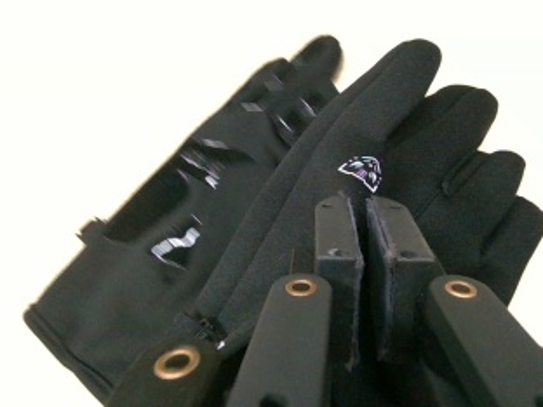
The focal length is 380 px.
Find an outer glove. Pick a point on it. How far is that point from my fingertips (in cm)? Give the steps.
Where the fingertips would meet: at (349, 220), depth ≈ 11.2 cm
Outer glove: at (131, 280), depth ≈ 17.3 cm
Ahead = object depth − fingertip depth = 17.3 − 11.2 = 6.1 cm
Right of the fingertips ≈ -9.5 cm
Down from the fingertips ≈ 3.1 cm
Distance = √(ahead² + right² + down²) = √(6.1² + (-9.5)² + 3.1²) = 11.7 cm
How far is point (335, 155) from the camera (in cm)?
13.5
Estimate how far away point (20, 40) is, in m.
0.287
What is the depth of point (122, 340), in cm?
15.8
